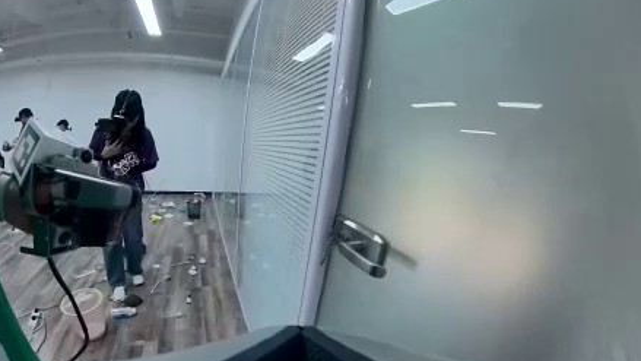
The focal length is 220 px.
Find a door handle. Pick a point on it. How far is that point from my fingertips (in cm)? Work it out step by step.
Where the fingertips would meet: pixel (289, 319), depth ~ 10.7 cm
Door handle: pixel (359, 243), depth ~ 44.5 cm
Ahead = object depth - fingertip depth = 44.5 - 10.7 = 33.8 cm
Right of the fingertips ~ 12.4 cm
Down from the fingertips ~ 0.5 cm
Straight-line distance = sqrt(ahead**2 + right**2 + down**2) = sqrt(33.8**2 + 12.4**2 + 0.5**2) = 36.0 cm
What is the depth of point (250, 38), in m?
1.401
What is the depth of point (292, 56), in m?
0.706
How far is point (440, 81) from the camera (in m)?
0.280
